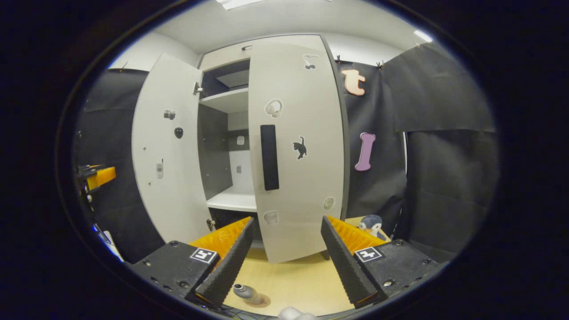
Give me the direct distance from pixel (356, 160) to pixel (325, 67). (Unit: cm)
About 75.8 centimetres.
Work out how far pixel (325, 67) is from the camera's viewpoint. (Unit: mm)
About 337 millimetres.
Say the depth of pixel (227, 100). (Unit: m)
About 0.480 metres.
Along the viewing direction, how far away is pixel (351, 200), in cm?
About 96.2 centimetres.
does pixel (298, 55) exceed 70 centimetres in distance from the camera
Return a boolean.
False
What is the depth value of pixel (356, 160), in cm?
About 91.5 centimetres.
